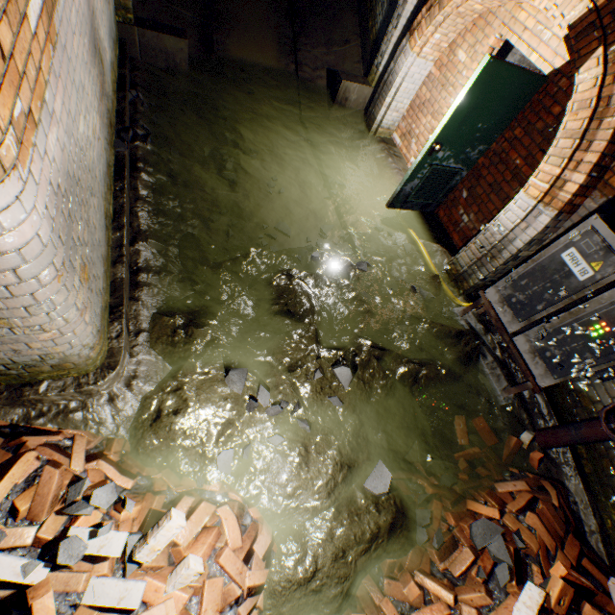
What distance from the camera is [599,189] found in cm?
316

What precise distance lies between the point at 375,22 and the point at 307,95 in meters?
1.96

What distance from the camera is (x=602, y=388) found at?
317cm

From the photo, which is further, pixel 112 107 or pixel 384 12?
pixel 384 12

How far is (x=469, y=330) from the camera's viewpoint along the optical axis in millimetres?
4102

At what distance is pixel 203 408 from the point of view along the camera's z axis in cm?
245

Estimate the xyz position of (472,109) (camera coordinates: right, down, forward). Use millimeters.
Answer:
(1998, -2406, 3729)

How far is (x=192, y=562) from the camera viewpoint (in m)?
2.00

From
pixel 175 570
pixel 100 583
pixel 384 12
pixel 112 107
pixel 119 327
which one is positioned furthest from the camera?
pixel 384 12

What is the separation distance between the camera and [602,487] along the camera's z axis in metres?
3.05

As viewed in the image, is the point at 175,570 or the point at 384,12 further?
the point at 384,12

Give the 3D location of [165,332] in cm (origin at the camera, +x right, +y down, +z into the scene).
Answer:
(-129, 23, 279)

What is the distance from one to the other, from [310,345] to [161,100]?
460 cm

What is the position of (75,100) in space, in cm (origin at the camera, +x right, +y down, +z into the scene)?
(-143, -128, 190)

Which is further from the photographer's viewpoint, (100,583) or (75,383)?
(75,383)

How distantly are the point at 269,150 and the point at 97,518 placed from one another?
5522 millimetres

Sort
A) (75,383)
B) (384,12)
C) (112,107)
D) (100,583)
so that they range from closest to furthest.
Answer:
1. (100,583)
2. (75,383)
3. (112,107)
4. (384,12)

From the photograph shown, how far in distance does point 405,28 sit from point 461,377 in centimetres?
599

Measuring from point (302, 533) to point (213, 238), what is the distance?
10.7 feet

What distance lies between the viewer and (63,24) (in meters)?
1.74

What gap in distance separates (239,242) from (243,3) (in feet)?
18.0

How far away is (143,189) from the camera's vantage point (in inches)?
142

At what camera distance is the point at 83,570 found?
6.03 feet
